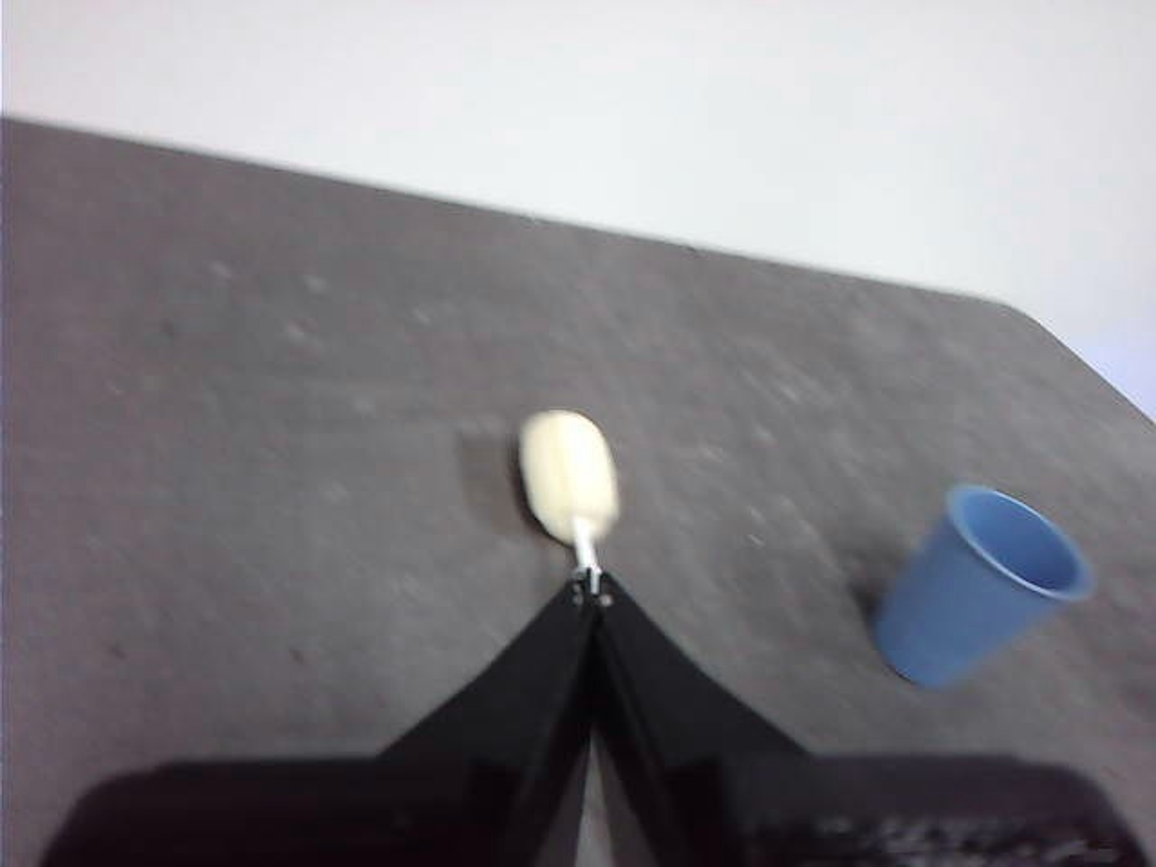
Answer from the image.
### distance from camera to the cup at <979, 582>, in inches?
~17.1 inches.

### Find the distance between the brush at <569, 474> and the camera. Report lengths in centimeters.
~44.2 centimeters.

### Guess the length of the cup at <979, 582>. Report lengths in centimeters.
~12.2 centimeters.

